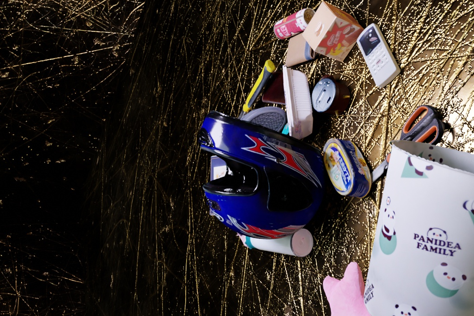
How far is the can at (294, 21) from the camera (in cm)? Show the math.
Edges: (274, 32), (314, 12)
Physical span parallel to the image plane ≈ 12.5 cm
Apparent span = √((314 − 274)² + (32 − 12)²) = 45 px
Focal length ≈ 410 px
Distance = focal length × physical span / apparent span = 410 × 12.5 / 45 = 113.9 cm
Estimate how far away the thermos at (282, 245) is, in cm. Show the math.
Edges: (244, 245), (313, 239)
Physical span parallel to the image plane ≈ 17.6 cm
Apparent span = √((313 − 244)² + (245 − 239)²) = 69 px
Distance = focal length × physical span / apparent span = 410 × 17.6 / 69 = 104.6 cm
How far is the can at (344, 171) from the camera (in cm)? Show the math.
Edges: (333, 138), (360, 198)
Physical span parallel to the image plane ≈ 14.3 cm
Apparent span = √((360 − 333)² + (198 − 138)²) = 66 px
Distance = focal length × physical span / apparent span = 410 × 14.3 / 66 = 88.8 cm
